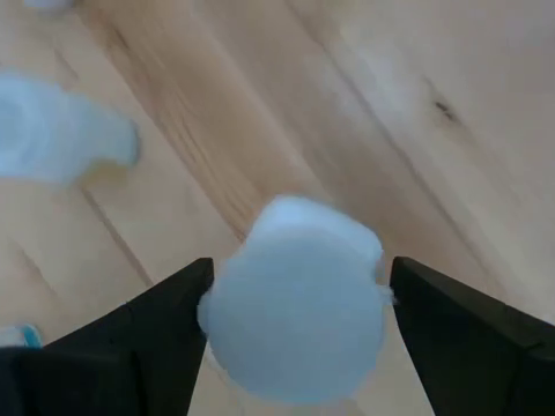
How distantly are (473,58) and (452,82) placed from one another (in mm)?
12

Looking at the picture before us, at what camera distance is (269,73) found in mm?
159

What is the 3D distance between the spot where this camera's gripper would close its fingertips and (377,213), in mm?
63

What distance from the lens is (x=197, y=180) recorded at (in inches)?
6.48

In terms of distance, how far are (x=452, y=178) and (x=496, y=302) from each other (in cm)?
8.8

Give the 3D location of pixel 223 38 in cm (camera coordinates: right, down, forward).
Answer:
(-2.3, -7.3, 16.0)

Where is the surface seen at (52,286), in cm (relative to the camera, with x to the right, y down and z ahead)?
(-10.6, 3.7, 17.3)

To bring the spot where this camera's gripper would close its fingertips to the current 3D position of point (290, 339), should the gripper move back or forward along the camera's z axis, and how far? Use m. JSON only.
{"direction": "back", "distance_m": 0.026}

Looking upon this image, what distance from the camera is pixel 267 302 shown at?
8.3cm

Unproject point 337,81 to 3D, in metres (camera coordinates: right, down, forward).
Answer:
(0.025, -0.053, 0.157)

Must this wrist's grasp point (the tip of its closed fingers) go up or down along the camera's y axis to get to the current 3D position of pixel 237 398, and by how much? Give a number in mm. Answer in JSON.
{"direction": "down", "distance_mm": 67}

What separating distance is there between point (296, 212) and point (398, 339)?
96mm

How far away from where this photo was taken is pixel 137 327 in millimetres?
65

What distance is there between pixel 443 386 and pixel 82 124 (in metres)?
0.131

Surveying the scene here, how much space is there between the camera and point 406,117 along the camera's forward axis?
156 mm

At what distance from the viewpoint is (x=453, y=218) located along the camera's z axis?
15.6 cm

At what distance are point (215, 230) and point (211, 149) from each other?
0.036 m

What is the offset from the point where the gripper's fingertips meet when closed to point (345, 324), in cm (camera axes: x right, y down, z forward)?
(0.7, 0.6, -2.6)

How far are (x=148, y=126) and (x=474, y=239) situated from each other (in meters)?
0.148

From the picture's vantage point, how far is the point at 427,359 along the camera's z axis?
0.086 m

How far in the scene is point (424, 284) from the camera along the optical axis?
0.087m

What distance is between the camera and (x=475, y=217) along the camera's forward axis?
0.156m
